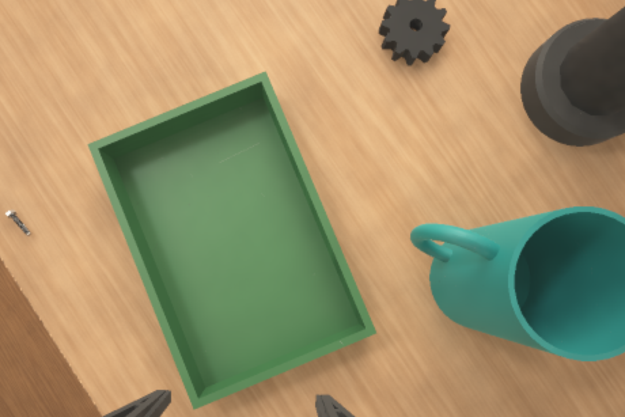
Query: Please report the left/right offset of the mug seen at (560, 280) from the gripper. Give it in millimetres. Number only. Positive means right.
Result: 203
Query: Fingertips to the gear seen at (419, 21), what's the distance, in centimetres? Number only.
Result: 29.4
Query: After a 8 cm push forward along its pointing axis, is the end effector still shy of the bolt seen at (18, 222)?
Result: yes
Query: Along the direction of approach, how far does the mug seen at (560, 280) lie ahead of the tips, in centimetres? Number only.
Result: 8.5
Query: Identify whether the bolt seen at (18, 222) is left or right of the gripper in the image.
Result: left
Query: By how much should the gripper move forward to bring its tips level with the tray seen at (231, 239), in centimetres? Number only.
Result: 11.9
